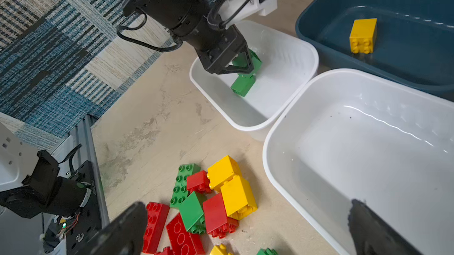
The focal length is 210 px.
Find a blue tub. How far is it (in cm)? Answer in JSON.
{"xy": [452, 22], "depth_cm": 28.9}
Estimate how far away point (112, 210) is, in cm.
40.9
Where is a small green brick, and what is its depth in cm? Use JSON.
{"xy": [188, 169], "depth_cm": 35.5}
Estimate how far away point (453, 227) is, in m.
0.197
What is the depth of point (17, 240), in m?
0.482
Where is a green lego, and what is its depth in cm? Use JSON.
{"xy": [190, 207], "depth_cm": 30.0}
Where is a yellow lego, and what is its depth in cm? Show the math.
Pixel: (364, 31)
Endpoints: (362, 52), (363, 19)
Apparent span = √((363 − 362)² + (52 − 19)²) = 33 px
Actual span ≈ 5.0 cm
Depth = focal length × actual span ÷ apparent span = 210 × 5.0 ÷ 33 = 31.8 cm
